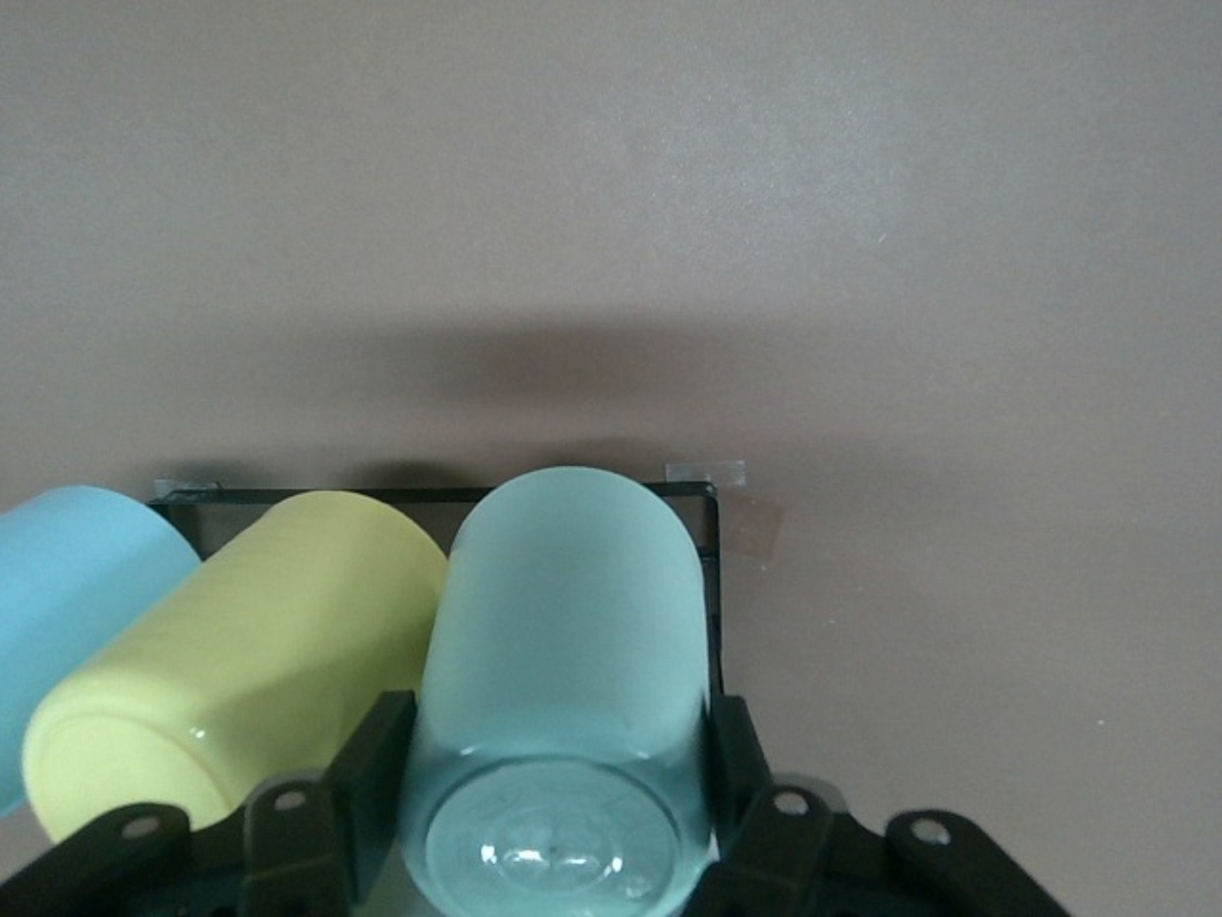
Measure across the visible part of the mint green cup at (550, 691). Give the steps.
True size ≈ 5.7 cm
Endpoints: (421, 691), (709, 691)
Size in pixels = 709 − 421 = 288 px
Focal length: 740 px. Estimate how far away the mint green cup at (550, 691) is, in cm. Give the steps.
Depth = focal length × true size ÷ size in pixels = 740 × 5.7 ÷ 288 = 14.6 cm
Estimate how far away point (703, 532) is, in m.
0.289
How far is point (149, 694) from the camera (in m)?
0.130
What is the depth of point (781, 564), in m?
0.293
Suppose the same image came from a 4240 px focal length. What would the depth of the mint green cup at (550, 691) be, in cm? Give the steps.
Depth = focal length × true size ÷ size in pixels = 4240 × 5.7 ÷ 288 = 83.9 cm
